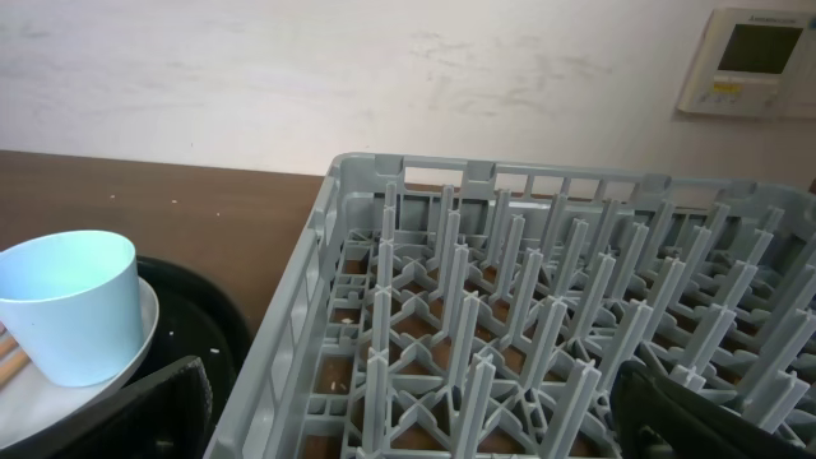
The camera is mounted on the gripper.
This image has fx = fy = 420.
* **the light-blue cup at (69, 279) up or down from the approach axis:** Down.
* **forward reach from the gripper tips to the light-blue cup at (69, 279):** 165 millimetres.
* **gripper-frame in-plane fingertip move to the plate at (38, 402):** Left 236 millimetres, then down 140 millimetres.
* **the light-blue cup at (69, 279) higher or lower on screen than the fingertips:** Higher.
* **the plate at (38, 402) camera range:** 264 millimetres.
